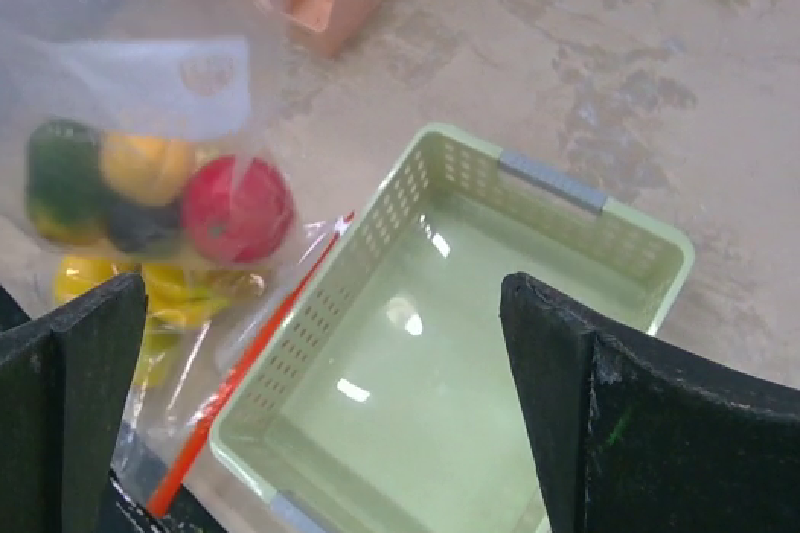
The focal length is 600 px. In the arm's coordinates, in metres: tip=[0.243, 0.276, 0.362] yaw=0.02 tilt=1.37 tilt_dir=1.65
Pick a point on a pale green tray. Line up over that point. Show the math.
Pale green tray: pixel (372, 424)
Spot straight below the gripper: (437, 444)
Error right in the picture ≈ -0.048 m
Error up in the picture ≈ 0.016 m
Picture right, in the arm's axes = (cos(yaw), sin(yaw)) = (cos(0.02), sin(0.02)) = (1.000, 0.020)
Picture up, in the arm's axes = (-sin(yaw), cos(yaw)) = (-0.020, 1.000)
Move = error right · picture right + error up · picture up = -0.048 · (1.000, 0.020) + 0.016 · (-0.020, 1.000) = (-0.048, 0.015) m
Goal = tip + move = (0.243, 0.276) + (-0.048, 0.015) = (0.195, 0.291) m
Length of the move = √((-0.048)² + 0.015²) = 0.050 m
Already lined up (within 0.02 m)? 0.050 ≥ 0.02, so no
